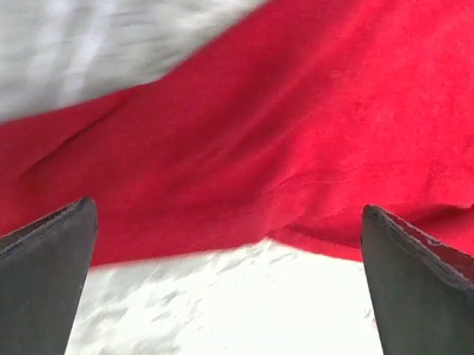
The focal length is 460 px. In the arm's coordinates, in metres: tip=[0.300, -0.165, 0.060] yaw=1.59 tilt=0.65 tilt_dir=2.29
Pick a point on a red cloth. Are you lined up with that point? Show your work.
Red cloth: at (431, 79)
Where the gripper would land if lowered vertically: (171, 153)
Offset right in the picture ≈ 0.146 m
Offset up in the picture ≈ 0.010 m
Picture right, in the arm's axes = (cos(yaw), sin(yaw)) = (cos(1.59), sin(1.59)) = (-0.019, 1.000)
Picture up, in the arm's axes = (-sin(yaw), cos(yaw)) = (-1.000, -0.019)
Move = offset right * picture right + offset up * picture up = 0.146 * (-0.019, 1.000) + 0.010 * (-1.000, -0.019) = (-0.013, 0.146) m
New position = tip + move = (0.300, -0.165) + (-0.013, 0.146) = (0.287, -0.019) m
Distance to move = sqrt((-0.013)^2 + 0.146^2) = 0.147 m
Lined up (within 0.02 m)? 0.147 >= 0.02, so no
